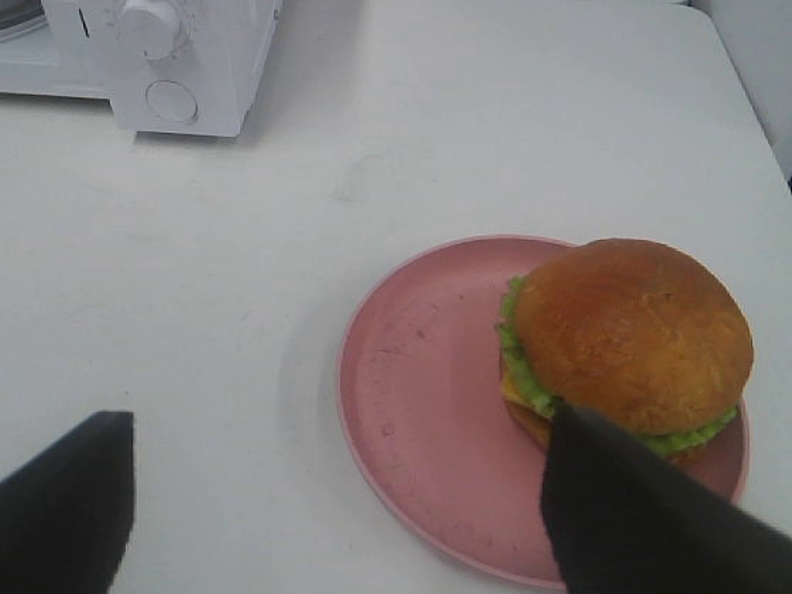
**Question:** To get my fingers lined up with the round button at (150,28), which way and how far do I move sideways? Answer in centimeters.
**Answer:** 11.0 to the left

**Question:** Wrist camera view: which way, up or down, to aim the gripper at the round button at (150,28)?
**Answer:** up

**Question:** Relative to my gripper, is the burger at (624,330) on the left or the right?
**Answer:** right

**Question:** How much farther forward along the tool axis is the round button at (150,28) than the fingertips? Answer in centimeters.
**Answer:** 36.5

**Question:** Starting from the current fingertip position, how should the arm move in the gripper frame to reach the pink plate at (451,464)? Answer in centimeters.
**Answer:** 6.1 to the right / 15.0 down / 20.5 forward

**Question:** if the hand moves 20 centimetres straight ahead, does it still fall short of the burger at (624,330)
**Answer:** no

